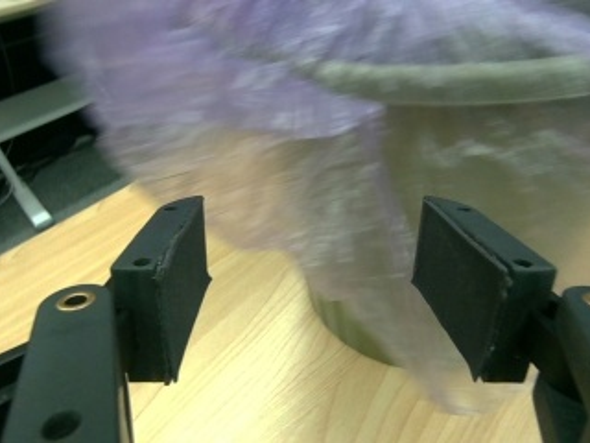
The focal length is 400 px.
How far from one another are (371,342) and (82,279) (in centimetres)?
26.0

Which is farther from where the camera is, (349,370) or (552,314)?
(349,370)

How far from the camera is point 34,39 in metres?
1.638

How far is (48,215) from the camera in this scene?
1.522m

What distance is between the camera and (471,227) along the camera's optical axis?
0.290ft

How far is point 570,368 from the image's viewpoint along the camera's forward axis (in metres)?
0.062

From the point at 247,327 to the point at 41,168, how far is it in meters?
1.992

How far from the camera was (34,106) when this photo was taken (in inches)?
64.50

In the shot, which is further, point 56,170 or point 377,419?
point 56,170

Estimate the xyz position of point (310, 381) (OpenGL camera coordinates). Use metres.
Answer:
(0.010, -0.103, -0.259)

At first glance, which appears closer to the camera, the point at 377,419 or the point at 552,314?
the point at 552,314

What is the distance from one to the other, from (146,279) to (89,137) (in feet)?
7.501

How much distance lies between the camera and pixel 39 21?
63.86 inches

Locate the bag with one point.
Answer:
(277, 139)

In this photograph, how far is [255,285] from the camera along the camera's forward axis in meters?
0.328

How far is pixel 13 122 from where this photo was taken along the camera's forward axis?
1590mm

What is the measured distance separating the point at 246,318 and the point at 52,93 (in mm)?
1821

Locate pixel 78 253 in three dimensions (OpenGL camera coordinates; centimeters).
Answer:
(-21.2, -3.1, -38.2)
